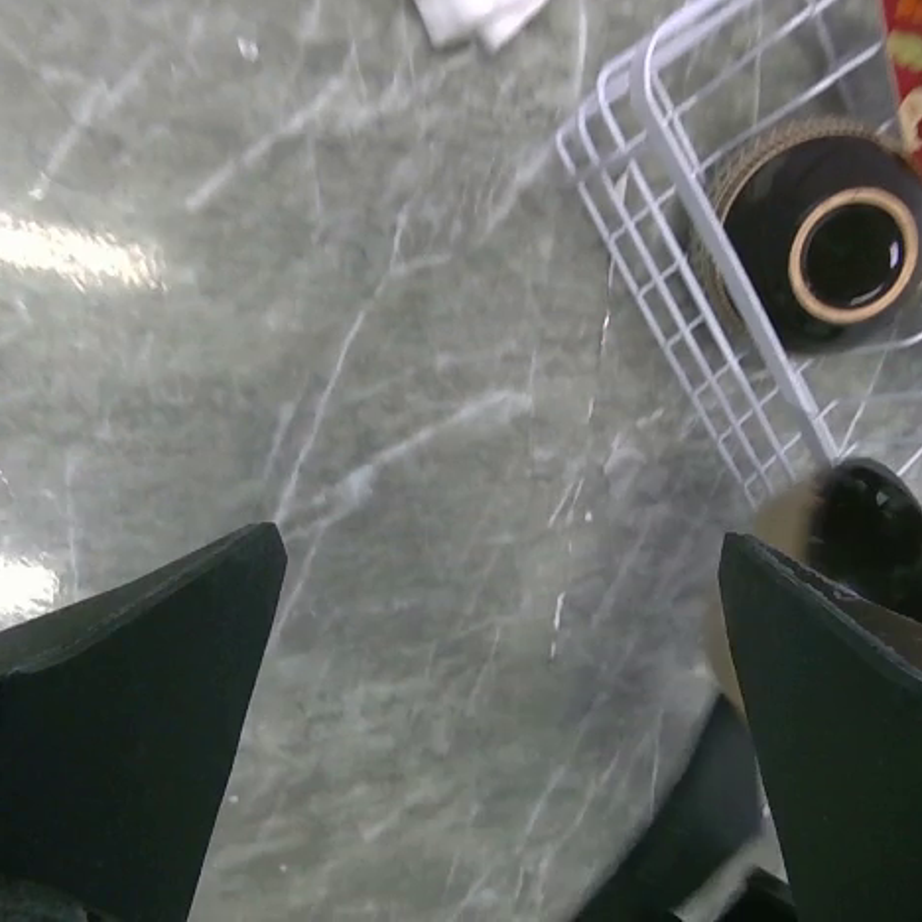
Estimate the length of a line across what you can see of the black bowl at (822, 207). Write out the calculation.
Real size ≈ 9.3 cm
Edge pixels: (785, 128), (881, 320)
Size in the image = √((881 - 785)² + (320 - 128)²) = 215 px
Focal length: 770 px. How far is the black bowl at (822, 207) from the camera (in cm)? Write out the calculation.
Depth = focal length × real size / size in the image = 770 × 9.3 / 215 = 33.3 cm
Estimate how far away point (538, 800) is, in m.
0.409
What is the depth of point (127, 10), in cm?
28.0
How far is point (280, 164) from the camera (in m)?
0.310
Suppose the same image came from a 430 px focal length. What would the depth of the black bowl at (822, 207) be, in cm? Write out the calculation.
Depth = focal length × real size / size in the image = 430 × 9.3 / 215 = 18.6 cm
